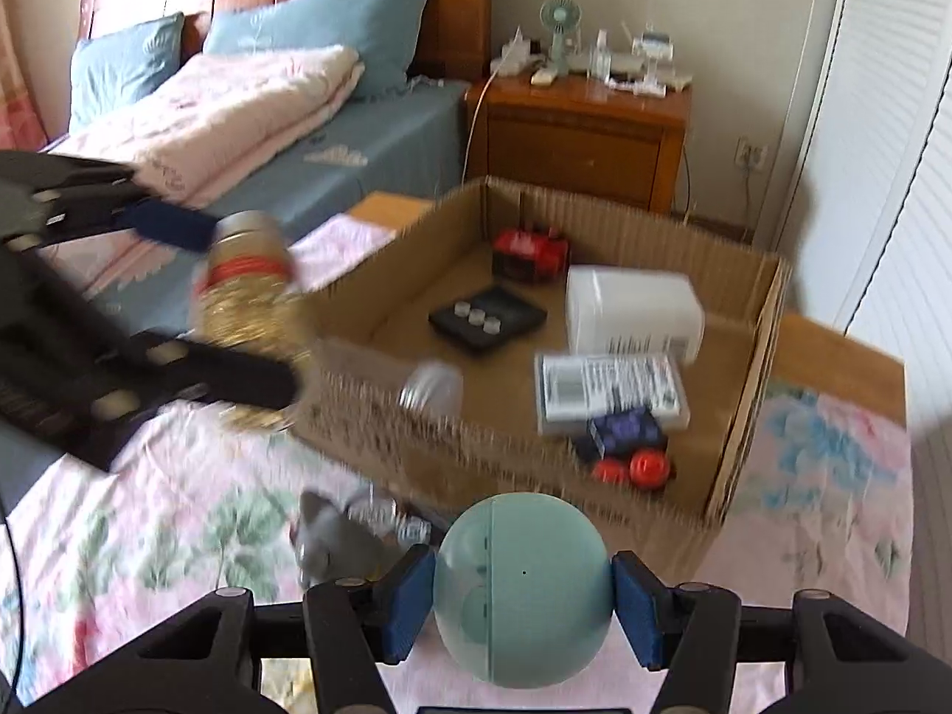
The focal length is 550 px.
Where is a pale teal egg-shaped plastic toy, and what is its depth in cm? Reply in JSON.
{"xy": [520, 591], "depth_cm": 12.9}
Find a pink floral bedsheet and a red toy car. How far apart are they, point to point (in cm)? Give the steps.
Pink floral bedsheet: at (173, 518), depth ≈ 28.7 cm
Red toy car: at (532, 251), depth ≈ 39.2 cm
Difference across the image ≈ 29.0 cm
Depth difference = 39.2 − 28.7 = 10.5 cm
Total distance = √(difference across the image² + depth difference²) = √(29.0² + 10.5²) = 30.8 cm
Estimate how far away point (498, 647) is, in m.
0.124
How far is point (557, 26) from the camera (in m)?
1.019
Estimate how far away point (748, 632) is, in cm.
8.5
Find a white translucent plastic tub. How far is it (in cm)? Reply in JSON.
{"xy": [632, 316], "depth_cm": 32.6}
